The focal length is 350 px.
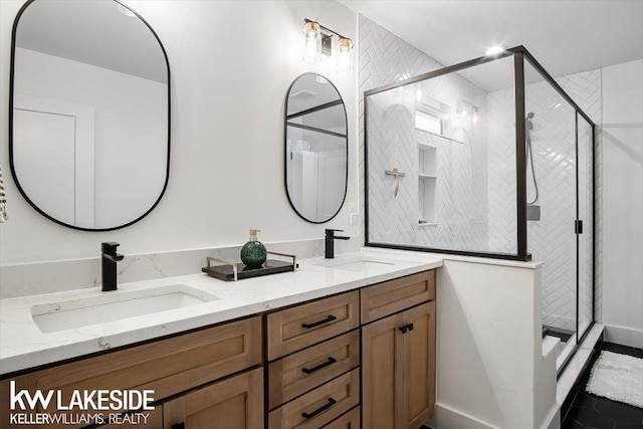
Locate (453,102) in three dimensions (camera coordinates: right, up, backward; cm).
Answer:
(107, 91, -288)

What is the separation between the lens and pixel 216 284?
138 centimetres

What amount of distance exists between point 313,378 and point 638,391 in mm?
2398

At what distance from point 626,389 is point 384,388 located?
1.91 m

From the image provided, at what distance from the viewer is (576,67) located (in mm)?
3363

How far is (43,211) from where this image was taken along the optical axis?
1.24 meters

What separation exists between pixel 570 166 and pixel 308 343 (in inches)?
110

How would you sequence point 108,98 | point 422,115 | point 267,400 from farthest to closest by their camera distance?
point 422,115 → point 108,98 → point 267,400

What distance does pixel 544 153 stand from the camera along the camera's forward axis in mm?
2523

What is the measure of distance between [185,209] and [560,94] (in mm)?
2550

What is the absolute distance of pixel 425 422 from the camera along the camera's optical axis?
1922mm

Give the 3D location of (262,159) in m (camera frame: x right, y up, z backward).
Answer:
(-0.31, 0.29, -1.88)

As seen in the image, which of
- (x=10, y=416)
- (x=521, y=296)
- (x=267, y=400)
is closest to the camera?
(x=10, y=416)

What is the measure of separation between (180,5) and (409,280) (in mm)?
1654

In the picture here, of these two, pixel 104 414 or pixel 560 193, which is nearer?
pixel 104 414

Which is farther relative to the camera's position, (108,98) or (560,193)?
(560,193)

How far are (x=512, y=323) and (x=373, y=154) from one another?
4.47 ft

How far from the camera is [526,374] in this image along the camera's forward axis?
1.68 metres

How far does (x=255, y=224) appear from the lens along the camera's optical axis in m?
1.85

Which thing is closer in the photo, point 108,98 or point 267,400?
point 267,400

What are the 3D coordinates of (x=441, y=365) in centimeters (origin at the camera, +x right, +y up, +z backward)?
(66, -83, -196)

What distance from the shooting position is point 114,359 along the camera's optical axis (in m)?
0.83

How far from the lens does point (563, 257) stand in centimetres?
284
